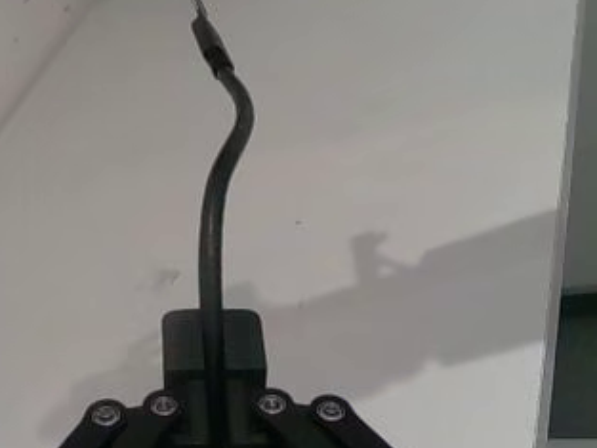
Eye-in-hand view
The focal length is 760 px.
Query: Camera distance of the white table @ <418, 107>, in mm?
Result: The depth is 456 mm.
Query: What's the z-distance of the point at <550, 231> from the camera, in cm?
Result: Looks like 34.6 cm.
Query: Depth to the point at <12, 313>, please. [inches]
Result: It's about 18.3 in away.
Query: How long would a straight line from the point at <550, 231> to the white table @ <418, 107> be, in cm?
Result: Estimated: 13.7 cm.
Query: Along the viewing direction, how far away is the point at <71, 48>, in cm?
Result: It's 81.6 cm away.
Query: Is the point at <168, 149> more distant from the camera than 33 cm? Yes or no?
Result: Yes
